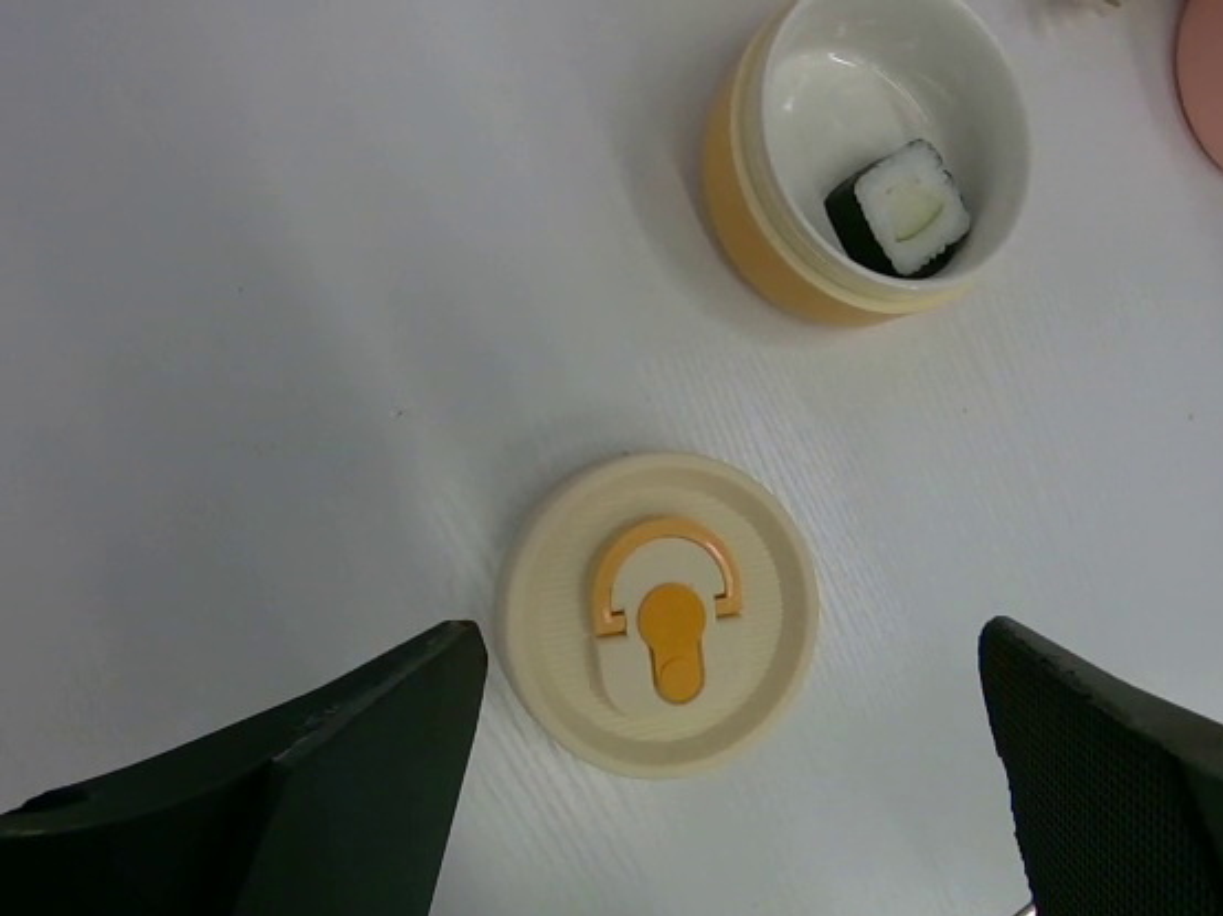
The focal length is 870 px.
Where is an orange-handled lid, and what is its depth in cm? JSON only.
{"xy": [656, 641], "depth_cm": 30.0}
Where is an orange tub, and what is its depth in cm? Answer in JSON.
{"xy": [762, 188], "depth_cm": 28.1}
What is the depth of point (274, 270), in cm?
27.1
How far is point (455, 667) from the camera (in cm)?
13.5
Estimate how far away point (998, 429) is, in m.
0.371
